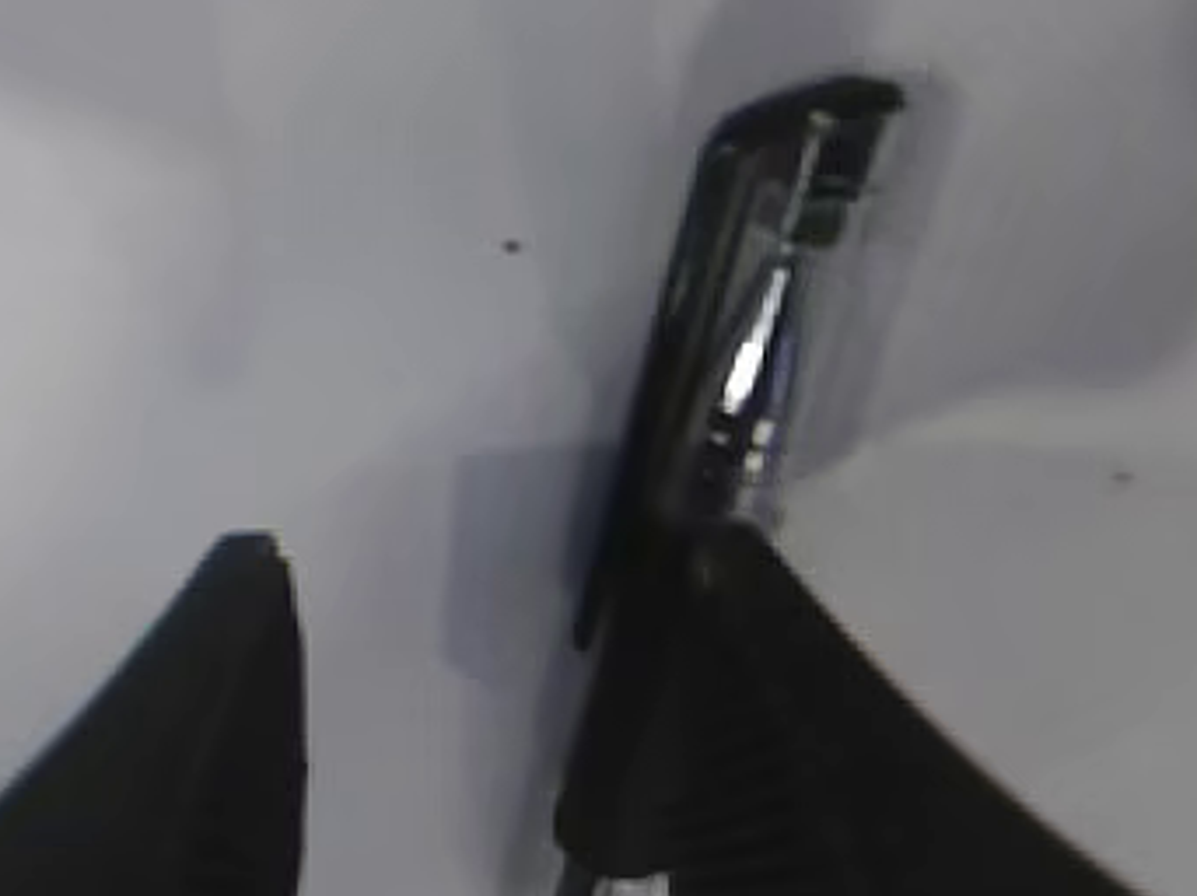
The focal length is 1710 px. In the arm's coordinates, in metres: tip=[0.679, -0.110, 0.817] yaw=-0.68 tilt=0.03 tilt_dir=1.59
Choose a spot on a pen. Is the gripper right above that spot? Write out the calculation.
Pen: pixel (733, 386)
Spot straight below the gripper: (470, 425)
Offset right in the image ≈ 0.019 m
Offset up in the image ≈ 0.008 m
Image right, in the arm's axes = (cos(yaw), sin(yaw)) = (cos(-0.68), sin(-0.68)) = (0.778, -0.629)
Image up, in the arm's axes = (-sin(yaw), cos(yaw)) = (0.629, 0.778)
Move = offset right · image right + offset up · image up = 0.019 · (0.778, -0.629) + 0.008 · (0.629, 0.778) = (0.020, -0.006) m
Target = tip + move = (0.679, -0.110) + (0.020, -0.006) = (0.699, -0.116) m
Length of the move = √(0.020² + (-0.006)²) = 0.021 m
Lined up (within 0.02 m)? 0.021 ≥ 0.02, so no
